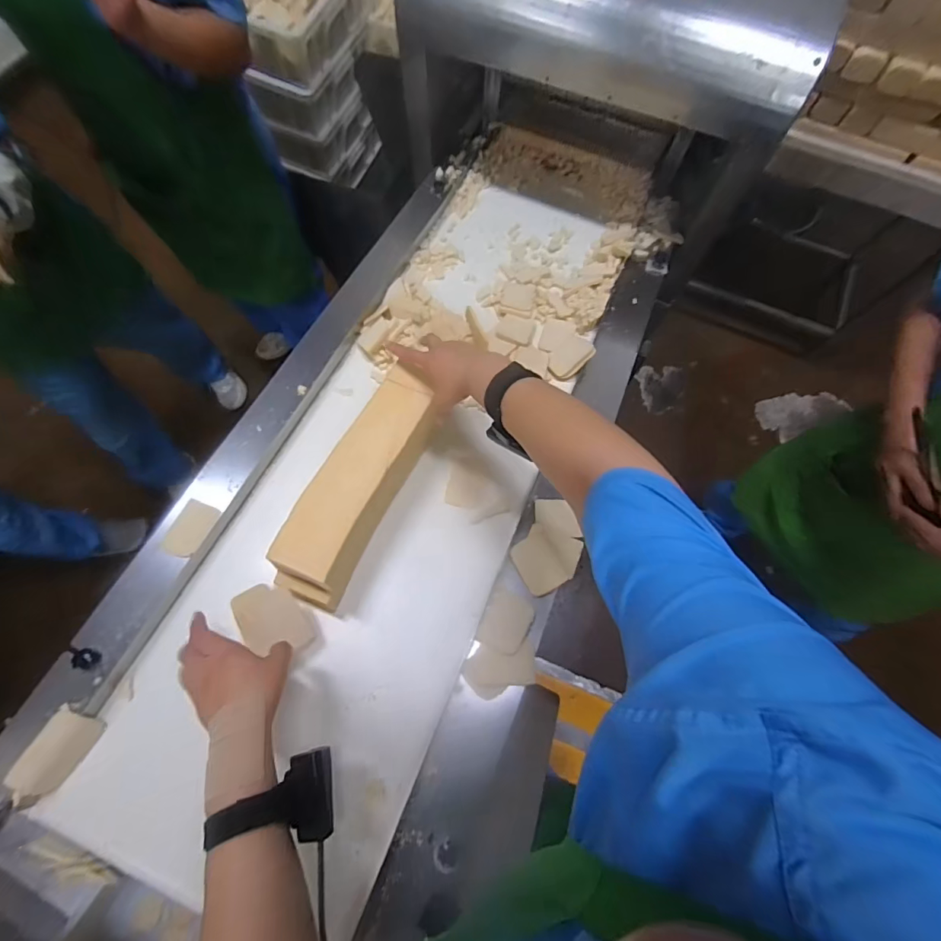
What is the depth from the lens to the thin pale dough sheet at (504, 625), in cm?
58.7
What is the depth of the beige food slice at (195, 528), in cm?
60.7
